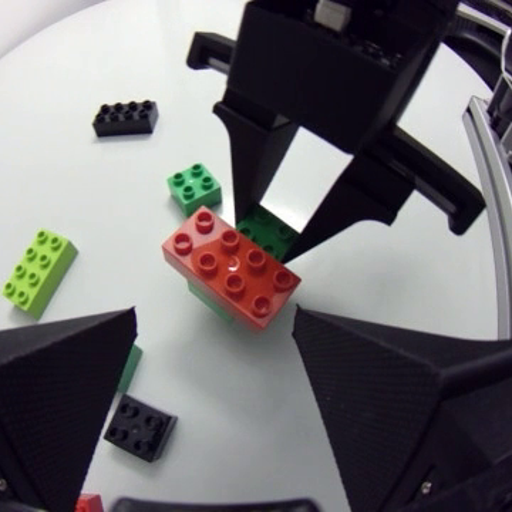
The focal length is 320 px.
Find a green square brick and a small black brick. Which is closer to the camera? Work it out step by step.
Green square brick: pixel (196, 185), depth ≈ 24.1 cm
Small black brick: pixel (140, 425), depth ≈ 15.2 cm
Compare the depths: 15.2 < 24.1
Closer to the camera: small black brick
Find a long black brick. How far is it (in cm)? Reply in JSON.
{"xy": [125, 117], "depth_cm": 29.6}
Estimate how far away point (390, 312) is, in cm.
19.3
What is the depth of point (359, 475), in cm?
6.4
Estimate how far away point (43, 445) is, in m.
0.053
